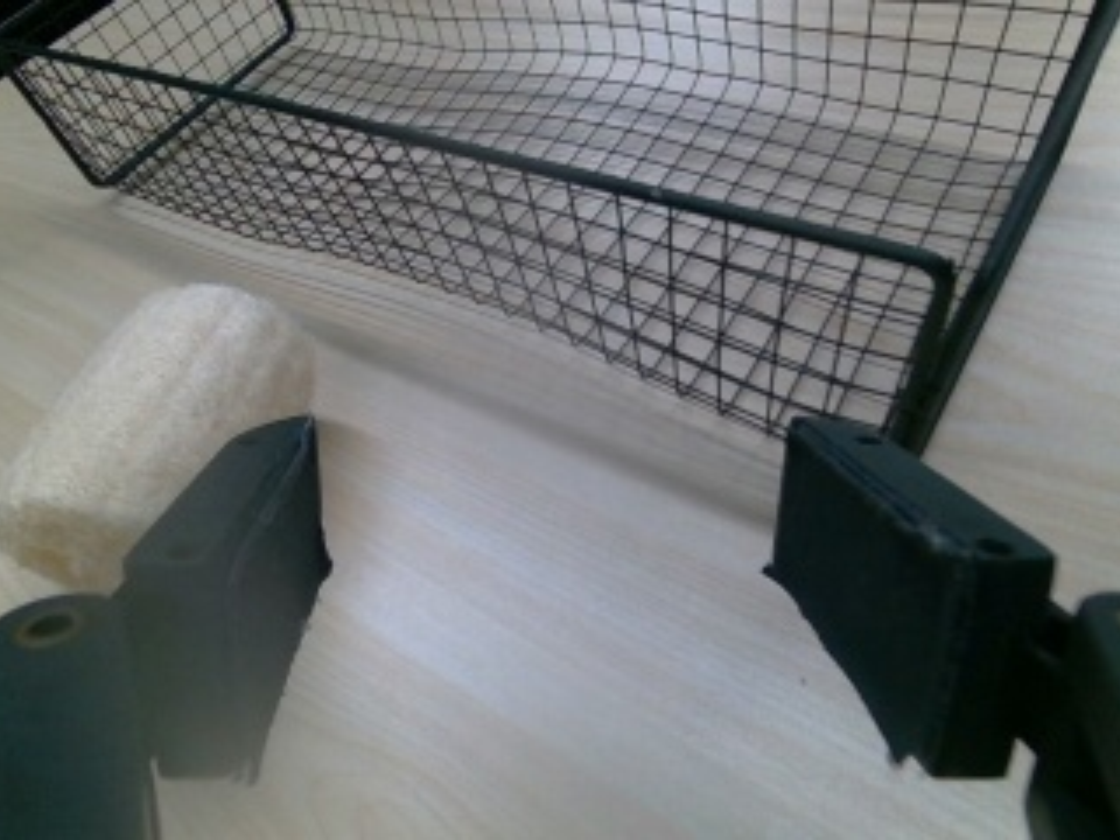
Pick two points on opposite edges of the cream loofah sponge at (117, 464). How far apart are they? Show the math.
Actual size: about 8.9 cm
Edge pixels: (20, 561), (273, 309)
Size in pixels = sqrt((273 - 20)^2 + (561 - 309)^2) = 357 px
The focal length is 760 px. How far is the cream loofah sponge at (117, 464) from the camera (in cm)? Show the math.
Distance = focal length * actual size / size in pixels = 760 * 8.9 / 357 = 18.9 cm
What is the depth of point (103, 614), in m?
0.066
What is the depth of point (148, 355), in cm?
19.4
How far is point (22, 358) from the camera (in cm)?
30.9
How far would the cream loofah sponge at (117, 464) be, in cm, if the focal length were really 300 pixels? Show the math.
Distance = focal length * actual size / size in pixels = 300 * 8.9 / 357 = 7.5 cm
